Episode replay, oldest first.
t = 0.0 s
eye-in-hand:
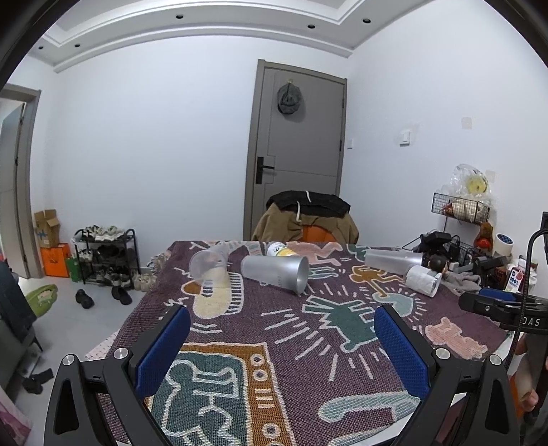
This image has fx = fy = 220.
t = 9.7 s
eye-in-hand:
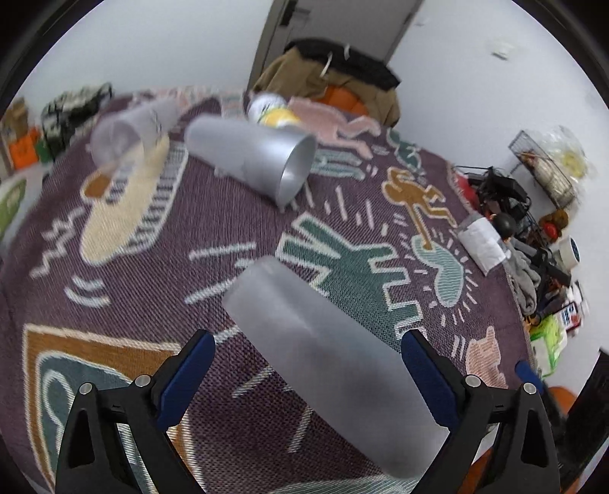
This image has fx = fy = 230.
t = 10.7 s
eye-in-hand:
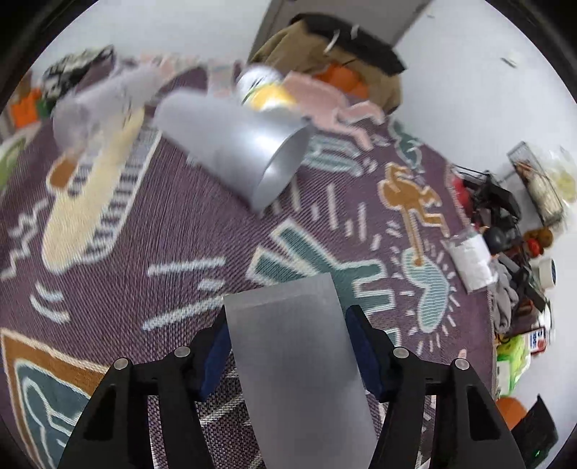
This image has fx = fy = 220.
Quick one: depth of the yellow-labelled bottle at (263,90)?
approximately 19.8 cm
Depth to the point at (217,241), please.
approximately 18.0 cm
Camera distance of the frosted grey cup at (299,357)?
approximately 10.0 cm
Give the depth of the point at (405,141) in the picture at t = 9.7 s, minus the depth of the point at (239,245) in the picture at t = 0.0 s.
-22.2 cm
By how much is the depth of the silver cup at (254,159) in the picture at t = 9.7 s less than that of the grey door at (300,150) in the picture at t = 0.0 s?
169.5 cm
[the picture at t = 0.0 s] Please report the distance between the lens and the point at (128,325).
approximately 25.6 cm
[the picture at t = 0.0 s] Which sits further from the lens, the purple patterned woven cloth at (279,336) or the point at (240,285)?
the point at (240,285)
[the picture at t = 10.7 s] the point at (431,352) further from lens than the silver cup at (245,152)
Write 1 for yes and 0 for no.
1
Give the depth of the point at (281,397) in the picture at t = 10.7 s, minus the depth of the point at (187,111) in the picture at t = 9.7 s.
-20.5 cm
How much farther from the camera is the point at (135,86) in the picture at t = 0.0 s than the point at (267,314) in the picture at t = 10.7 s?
131.4 cm
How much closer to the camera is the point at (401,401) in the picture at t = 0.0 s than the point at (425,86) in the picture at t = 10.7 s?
62.3 cm
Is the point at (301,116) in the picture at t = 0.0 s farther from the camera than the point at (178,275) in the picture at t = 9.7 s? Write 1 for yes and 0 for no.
1
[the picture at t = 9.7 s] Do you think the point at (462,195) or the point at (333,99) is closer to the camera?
the point at (462,195)
